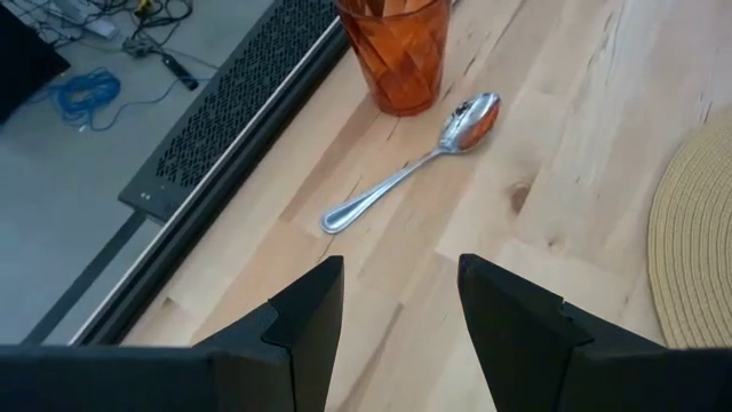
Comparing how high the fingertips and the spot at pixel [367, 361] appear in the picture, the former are higher.
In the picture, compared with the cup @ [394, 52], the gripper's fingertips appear lower.
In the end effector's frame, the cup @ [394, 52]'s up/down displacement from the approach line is 7.2cm up.
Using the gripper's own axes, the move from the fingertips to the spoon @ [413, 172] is 2.7cm to the right, 2.4cm down and 21.6cm forward.
